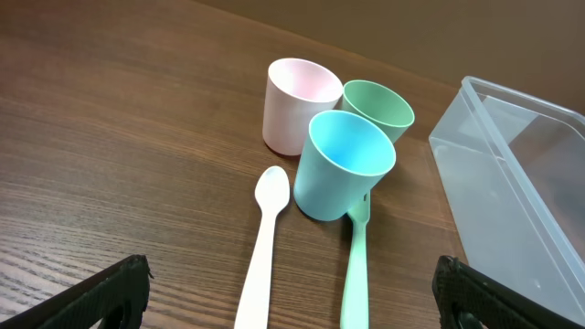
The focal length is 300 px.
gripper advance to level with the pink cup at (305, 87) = 25.8 centimeters
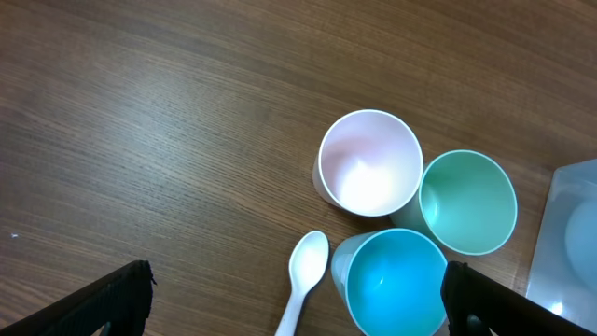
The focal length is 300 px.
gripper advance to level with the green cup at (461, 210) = 15.1 centimeters
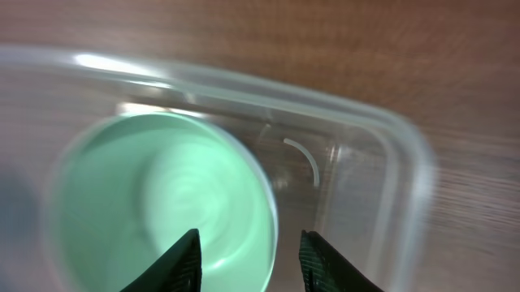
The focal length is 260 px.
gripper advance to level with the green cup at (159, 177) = 8.9 centimeters
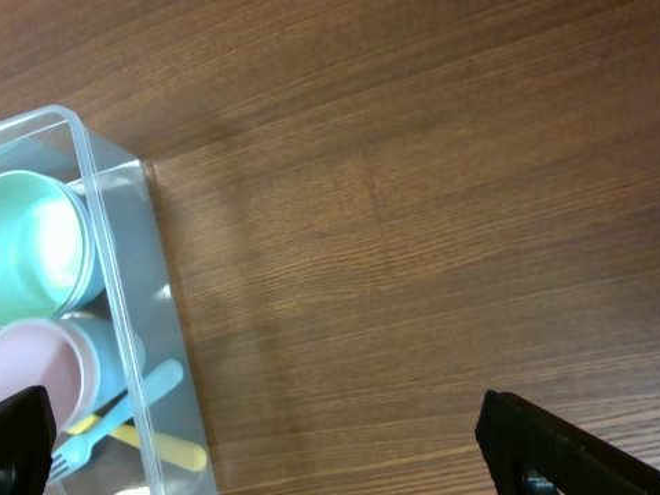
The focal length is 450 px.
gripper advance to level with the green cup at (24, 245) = 27.2 centimeters
